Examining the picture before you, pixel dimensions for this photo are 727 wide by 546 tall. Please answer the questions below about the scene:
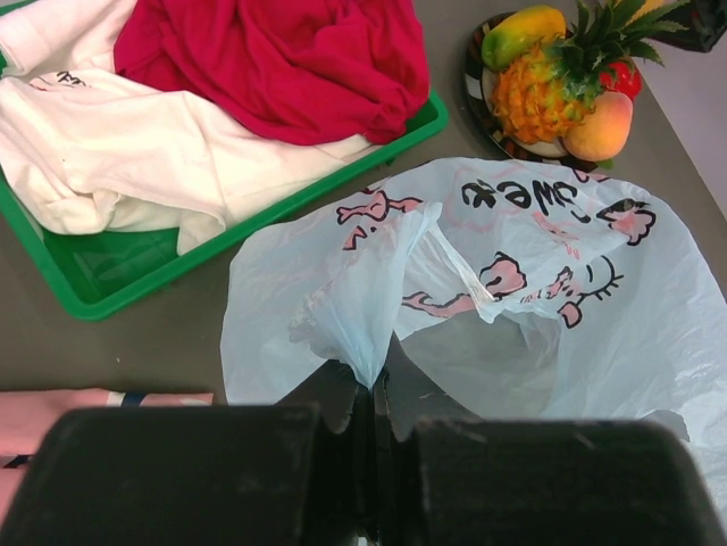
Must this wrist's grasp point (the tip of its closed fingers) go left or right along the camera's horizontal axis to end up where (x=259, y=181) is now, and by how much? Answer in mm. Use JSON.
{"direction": "left", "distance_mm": 99}

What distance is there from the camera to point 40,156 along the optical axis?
34.1cm

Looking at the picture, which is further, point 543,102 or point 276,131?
point 543,102

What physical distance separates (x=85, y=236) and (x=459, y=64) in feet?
1.46

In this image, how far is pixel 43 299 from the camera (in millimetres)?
353

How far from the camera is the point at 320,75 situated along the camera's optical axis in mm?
406

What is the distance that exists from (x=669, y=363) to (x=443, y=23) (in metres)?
0.48

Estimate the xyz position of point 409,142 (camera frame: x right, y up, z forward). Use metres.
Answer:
(0.038, 0.124, 0.419)

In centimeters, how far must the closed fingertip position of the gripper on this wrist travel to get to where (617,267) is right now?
16.9

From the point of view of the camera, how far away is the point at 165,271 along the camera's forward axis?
12.99 inches

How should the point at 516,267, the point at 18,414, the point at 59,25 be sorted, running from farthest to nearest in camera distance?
the point at 59,25
the point at 18,414
the point at 516,267

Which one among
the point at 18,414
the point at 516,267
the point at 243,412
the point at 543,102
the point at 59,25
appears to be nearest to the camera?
the point at 243,412

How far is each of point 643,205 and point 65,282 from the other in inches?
14.80

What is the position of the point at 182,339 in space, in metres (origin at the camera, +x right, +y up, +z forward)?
(-0.160, -0.056, 0.378)

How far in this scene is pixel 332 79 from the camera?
40.6 centimetres

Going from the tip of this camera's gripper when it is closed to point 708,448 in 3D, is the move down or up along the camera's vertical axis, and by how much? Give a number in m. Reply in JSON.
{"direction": "down", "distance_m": 0.065}

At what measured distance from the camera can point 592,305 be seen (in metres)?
0.25

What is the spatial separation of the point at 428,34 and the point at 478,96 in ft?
0.35

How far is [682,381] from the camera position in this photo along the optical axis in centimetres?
22.4

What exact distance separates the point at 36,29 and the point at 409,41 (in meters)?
0.30

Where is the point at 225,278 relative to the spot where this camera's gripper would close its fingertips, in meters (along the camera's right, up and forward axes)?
(-0.131, 0.015, 0.251)

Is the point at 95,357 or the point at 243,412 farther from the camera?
the point at 95,357

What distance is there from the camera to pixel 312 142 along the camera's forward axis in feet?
1.31

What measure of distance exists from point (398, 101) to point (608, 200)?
23.1 cm

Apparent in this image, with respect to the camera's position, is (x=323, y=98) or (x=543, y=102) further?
(x=543, y=102)

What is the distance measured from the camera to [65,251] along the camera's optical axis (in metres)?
0.35

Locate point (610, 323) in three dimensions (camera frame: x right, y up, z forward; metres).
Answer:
(0.133, -0.028, 0.243)
